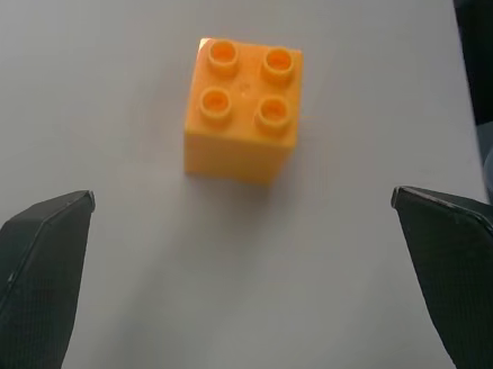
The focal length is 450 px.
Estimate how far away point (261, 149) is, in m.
0.123
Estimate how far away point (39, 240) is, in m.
0.071
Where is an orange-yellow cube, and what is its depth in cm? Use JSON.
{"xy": [241, 123], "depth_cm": 12.1}
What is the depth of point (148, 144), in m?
0.154
